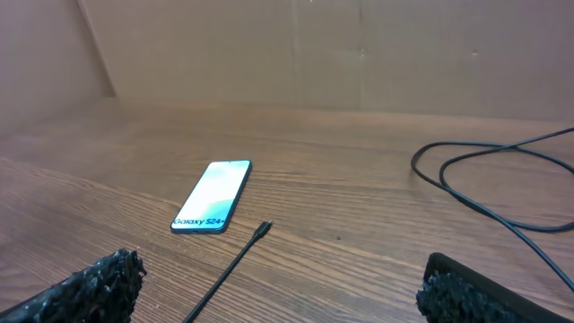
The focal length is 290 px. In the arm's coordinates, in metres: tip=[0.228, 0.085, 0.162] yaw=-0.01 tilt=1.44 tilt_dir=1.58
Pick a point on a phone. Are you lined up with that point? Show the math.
Phone: at (206, 212)
Spot straight below the gripper: below the picture
Offset right in the picture ~ -0.126 m
Offset up in the picture ~ 0.230 m
Picture right, in the arm's axes = (cos(yaw), sin(yaw)) = (cos(-0.01), sin(-0.01)) = (1.000, -0.010)
Picture up, in the arm's axes = (-sin(yaw), cos(yaw)) = (0.010, 1.000)
Move = offset right * picture right + offset up * picture up = -0.126 * (1.000, -0.010) + 0.230 * (0.010, 1.000) = (-0.124, 0.231) m
Goal = tip + move = (0.228, 0.085) + (-0.124, 0.231) = (0.104, 0.316) m
Distance to move = sqrt((-0.124)**2 + 0.231**2) = 0.262 m
Lined up (within 0.02 m)? 0.262 >= 0.02, so no
